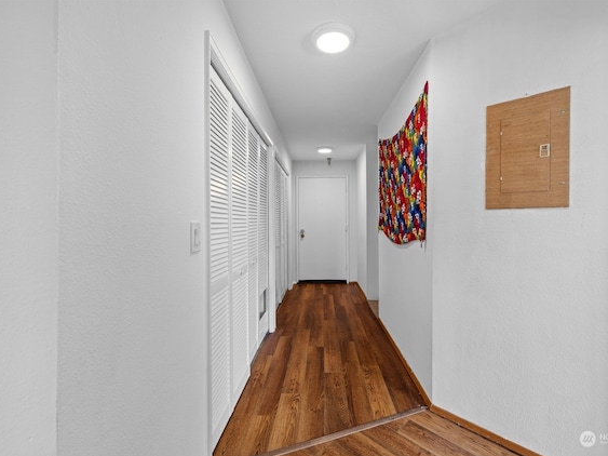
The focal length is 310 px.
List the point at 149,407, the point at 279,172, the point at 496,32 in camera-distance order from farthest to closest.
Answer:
the point at 279,172 > the point at 496,32 > the point at 149,407

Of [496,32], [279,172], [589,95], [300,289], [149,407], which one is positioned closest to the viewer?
[149,407]

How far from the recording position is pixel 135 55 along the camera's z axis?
2.72ft

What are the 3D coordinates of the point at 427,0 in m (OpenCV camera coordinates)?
(0.61, -1.13, 1.50)

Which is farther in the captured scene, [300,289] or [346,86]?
[300,289]

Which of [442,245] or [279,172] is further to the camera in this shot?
[279,172]

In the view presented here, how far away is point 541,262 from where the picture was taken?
140 centimetres

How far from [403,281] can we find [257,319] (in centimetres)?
123

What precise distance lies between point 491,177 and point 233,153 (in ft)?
4.76

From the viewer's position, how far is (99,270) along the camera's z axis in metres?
0.69

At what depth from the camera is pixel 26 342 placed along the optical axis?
542 millimetres

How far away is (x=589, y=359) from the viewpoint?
4.20 ft

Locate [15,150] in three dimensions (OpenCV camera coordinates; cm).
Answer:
(-49, -13, 54)

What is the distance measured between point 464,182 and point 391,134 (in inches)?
54.7

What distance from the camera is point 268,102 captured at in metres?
2.86

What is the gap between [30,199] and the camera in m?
0.55

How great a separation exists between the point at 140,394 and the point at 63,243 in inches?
20.1

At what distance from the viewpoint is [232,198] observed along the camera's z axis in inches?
73.9

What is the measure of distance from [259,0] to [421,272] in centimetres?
181

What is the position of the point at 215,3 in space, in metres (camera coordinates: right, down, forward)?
(-0.41, -1.03, 1.43)

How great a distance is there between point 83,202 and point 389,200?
8.21 ft

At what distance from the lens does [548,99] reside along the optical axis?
4.48ft

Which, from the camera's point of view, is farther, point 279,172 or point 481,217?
point 279,172
